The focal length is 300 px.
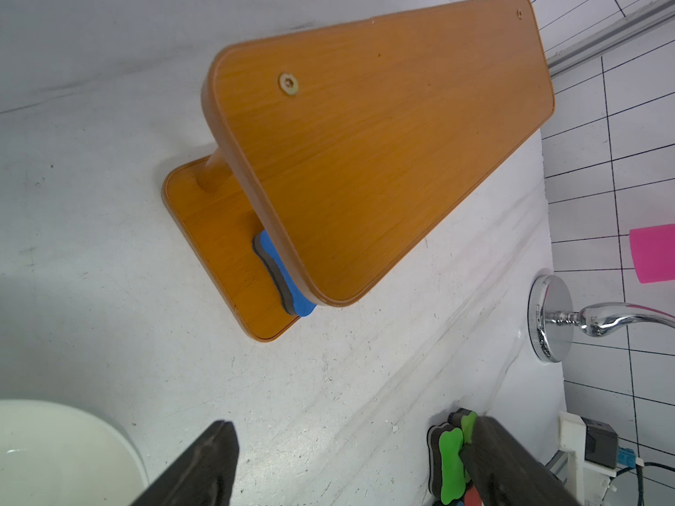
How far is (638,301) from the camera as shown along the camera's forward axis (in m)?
0.548

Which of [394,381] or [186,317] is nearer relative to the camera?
[186,317]

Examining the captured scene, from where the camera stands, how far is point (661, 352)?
20.49 inches

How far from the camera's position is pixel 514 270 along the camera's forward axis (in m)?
0.503

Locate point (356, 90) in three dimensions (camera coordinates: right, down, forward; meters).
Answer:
(0.009, -0.066, 0.133)

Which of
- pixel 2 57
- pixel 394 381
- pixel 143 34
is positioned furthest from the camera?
pixel 394 381

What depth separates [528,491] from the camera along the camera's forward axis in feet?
0.207

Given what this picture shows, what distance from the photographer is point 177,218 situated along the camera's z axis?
0.702 feet

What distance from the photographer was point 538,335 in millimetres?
510

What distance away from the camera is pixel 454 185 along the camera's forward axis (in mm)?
171

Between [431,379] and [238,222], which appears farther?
[431,379]

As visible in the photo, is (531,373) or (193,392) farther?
(531,373)

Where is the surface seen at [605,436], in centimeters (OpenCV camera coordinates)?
(25.4, 16.3, 27.8)

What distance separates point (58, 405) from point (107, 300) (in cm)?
7.5

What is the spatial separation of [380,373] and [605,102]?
2.200ft

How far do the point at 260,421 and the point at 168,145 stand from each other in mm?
206

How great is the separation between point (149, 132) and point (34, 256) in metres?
0.097

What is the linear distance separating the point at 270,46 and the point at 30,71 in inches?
6.72

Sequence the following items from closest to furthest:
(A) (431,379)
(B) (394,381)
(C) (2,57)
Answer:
(C) (2,57)
(B) (394,381)
(A) (431,379)

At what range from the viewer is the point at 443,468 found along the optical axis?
0.336m

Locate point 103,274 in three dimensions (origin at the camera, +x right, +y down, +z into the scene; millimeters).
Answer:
(-145, 13, 194)

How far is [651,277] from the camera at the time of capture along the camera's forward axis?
0.453 m

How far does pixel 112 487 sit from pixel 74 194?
0.154m
